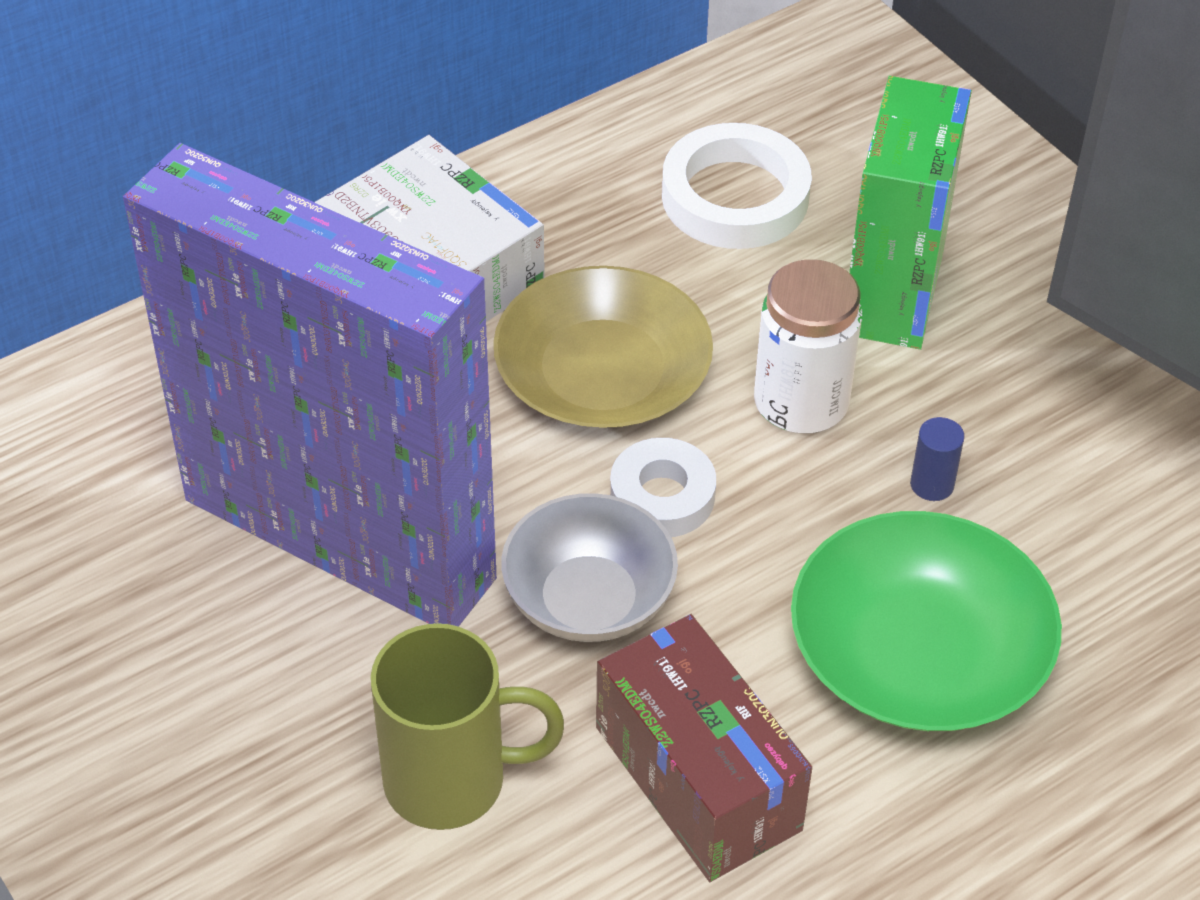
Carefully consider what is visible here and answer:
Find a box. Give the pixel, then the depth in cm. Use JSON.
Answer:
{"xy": [702, 747], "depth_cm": 129.9}

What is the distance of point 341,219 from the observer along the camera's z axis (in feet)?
4.201

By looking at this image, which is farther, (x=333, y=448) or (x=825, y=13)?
(x=825, y=13)

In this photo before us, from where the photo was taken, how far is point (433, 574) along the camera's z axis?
54.91 inches

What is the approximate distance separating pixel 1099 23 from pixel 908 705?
0.604m

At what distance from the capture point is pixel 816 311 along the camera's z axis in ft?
4.813

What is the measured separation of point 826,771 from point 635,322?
38.1 centimetres

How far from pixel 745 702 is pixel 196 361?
0.386 metres

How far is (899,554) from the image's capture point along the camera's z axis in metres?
1.462

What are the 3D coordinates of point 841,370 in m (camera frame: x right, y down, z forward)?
(0.159, -0.052, 1.500)

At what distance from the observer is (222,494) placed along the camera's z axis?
1.469 m

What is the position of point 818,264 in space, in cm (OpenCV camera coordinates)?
(14.3, -12.1, 149.4)

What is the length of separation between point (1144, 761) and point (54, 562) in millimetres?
696

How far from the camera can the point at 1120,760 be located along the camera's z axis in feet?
4.531

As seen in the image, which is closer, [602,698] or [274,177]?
[602,698]

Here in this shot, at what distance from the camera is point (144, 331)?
5.251ft

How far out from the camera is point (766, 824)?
1312mm

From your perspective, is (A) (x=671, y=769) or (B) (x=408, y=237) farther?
(B) (x=408, y=237)
